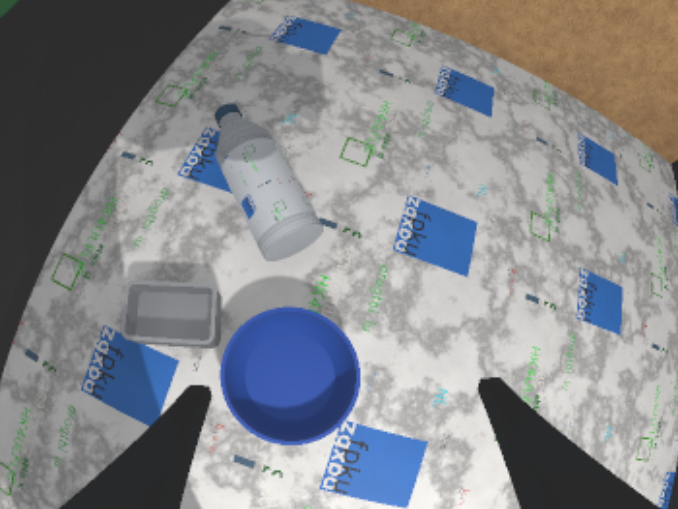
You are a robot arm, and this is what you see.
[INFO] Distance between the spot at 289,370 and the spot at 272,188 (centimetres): 17.2cm
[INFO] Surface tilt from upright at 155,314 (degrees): 90 degrees
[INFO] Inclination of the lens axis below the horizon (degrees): 69 degrees
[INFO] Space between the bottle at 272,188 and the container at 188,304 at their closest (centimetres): 5.4cm
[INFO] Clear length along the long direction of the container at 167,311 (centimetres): 8.5cm
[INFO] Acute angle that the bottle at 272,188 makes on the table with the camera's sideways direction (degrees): 61 degrees
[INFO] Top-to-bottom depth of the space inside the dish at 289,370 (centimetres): 3.9cm
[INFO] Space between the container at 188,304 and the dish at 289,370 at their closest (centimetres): 1.7cm
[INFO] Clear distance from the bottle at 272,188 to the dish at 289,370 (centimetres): 5.3cm
